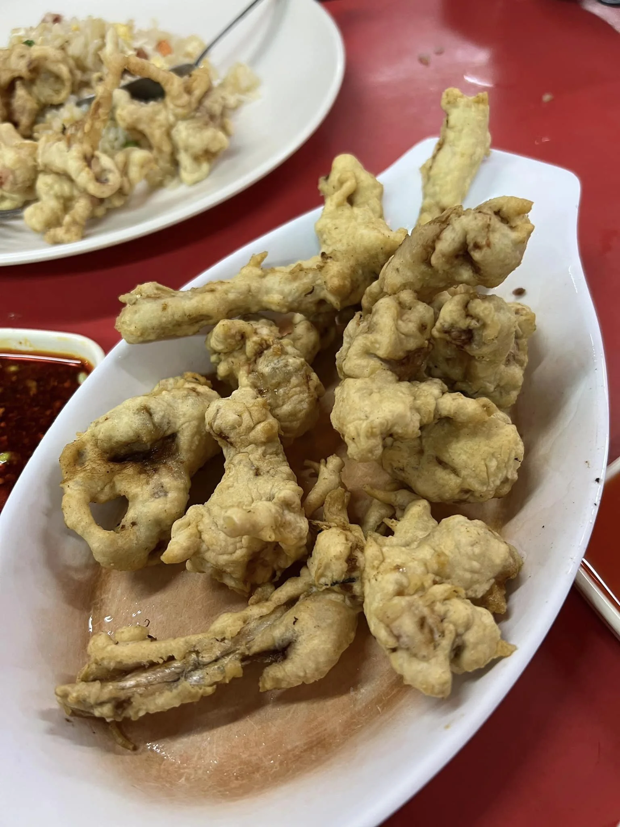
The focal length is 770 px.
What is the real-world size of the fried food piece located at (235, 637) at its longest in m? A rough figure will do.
~0.10 m
